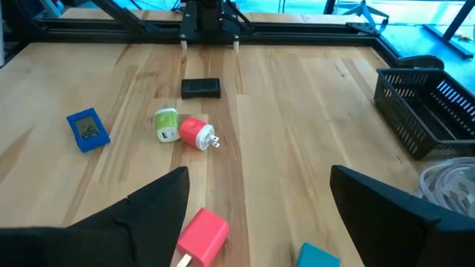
**If the camera image is displayed rotated a half-turn, which side, left or right, would the red plastic plug block located at (203, 236) be on relative to the teal block located at (309, 256)?**
right

**Putting the red plastic plug block located at (203, 236) and the teal block located at (309, 256) in a lunchbox without changing their sideways order in the image, on which side does the teal block located at (309, 256) end up: left or right?**
right

